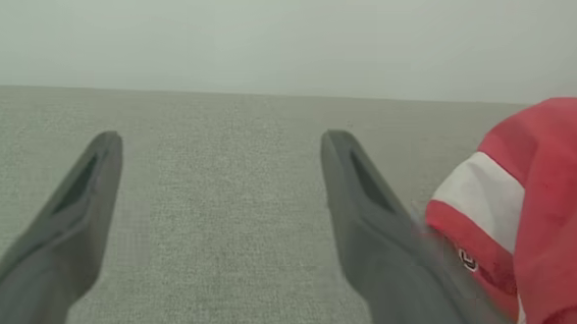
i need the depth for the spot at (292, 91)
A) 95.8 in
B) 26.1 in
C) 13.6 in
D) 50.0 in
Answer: B)
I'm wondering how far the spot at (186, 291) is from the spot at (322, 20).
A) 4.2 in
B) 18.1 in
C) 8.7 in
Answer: B)
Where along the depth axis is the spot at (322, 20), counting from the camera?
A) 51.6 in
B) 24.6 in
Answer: B)
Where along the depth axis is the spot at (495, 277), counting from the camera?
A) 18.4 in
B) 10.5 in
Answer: B)
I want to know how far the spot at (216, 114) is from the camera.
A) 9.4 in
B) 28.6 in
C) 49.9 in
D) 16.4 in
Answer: D)
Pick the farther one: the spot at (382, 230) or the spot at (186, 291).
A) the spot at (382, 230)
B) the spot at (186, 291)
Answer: B)
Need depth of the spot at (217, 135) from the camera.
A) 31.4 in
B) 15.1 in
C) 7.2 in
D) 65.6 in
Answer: B)
